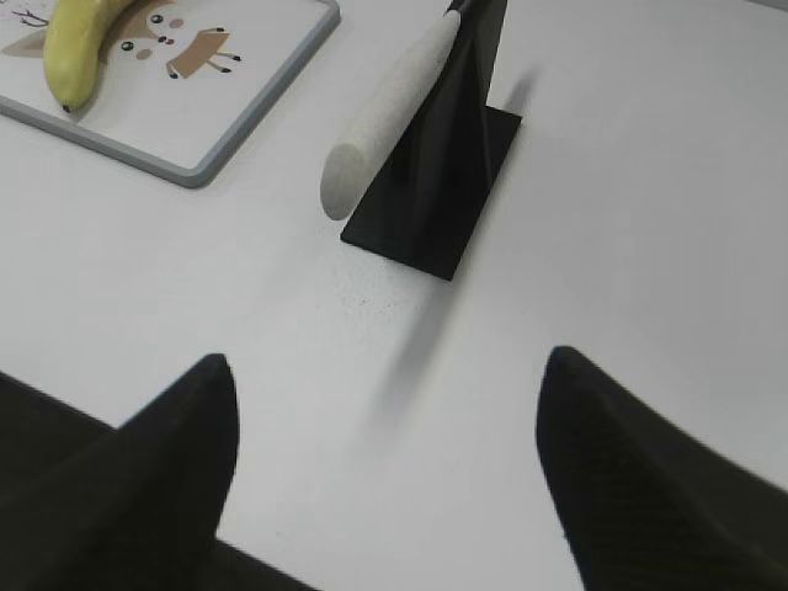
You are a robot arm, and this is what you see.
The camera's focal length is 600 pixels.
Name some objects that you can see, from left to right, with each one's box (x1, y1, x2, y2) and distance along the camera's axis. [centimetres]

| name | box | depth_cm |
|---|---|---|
| white cutting board | [0, 0, 340, 186] | 45.6 |
| yellow banana | [44, 0, 134, 113] | 43.7 |
| white cylindrical roll | [320, 10, 460, 220] | 23.7 |
| black metal stand | [341, 0, 521, 279] | 36.0 |

